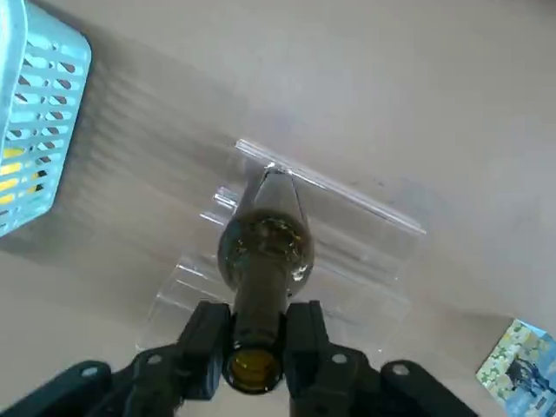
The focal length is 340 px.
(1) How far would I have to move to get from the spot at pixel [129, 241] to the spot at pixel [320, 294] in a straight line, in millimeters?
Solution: 296 millimeters
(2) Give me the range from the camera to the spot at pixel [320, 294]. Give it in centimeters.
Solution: 51.5 centimeters
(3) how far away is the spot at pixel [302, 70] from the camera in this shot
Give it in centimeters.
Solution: 43.1 centimeters
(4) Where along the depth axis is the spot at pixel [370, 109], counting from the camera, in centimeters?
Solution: 44.3 centimeters
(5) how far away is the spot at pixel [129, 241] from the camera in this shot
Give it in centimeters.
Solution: 49.4 centimeters
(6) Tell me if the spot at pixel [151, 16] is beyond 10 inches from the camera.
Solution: Yes
